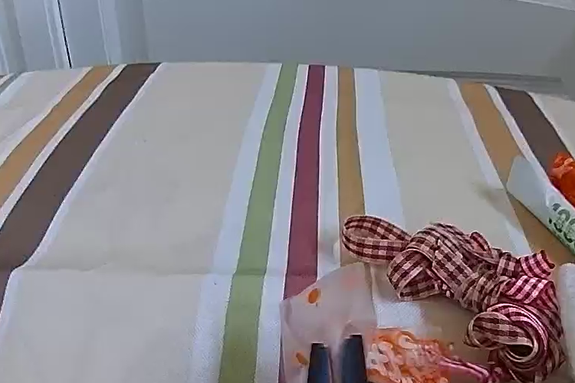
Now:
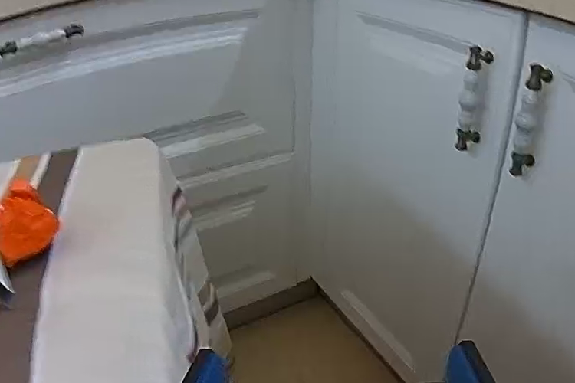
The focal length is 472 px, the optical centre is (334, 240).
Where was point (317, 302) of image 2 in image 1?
hidden
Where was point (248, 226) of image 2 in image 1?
hidden
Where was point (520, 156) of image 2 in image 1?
out of view
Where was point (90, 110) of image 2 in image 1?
[430, 31]
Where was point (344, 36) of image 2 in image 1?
out of view
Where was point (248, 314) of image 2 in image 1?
hidden
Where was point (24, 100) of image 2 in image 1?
out of view
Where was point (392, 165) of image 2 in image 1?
out of view
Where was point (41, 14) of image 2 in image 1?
out of view
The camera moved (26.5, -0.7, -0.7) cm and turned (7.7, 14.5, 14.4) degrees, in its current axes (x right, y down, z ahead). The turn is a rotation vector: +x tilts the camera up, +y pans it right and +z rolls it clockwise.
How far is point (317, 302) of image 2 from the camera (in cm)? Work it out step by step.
In image 1: hidden, so can't triangulate
Depth by eye ≈ 107.8 cm
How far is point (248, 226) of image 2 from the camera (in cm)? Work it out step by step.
In image 1: hidden, so can't triangulate
Depth by eye ≈ 86.5 cm
